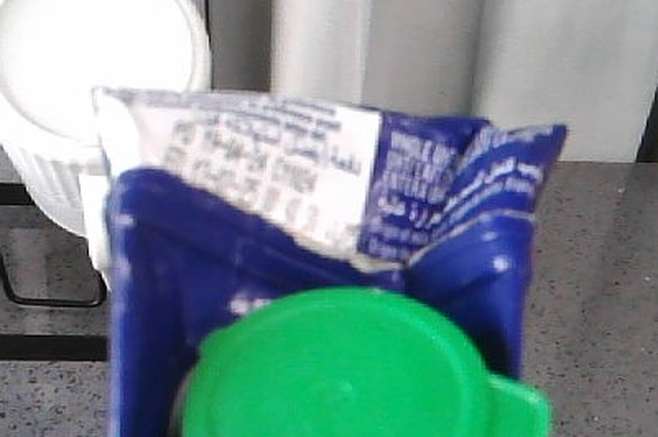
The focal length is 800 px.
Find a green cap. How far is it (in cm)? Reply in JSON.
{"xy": [351, 434], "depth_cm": 7.4}
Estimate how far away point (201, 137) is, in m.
0.087
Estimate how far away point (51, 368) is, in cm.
36.3
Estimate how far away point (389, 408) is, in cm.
7.6
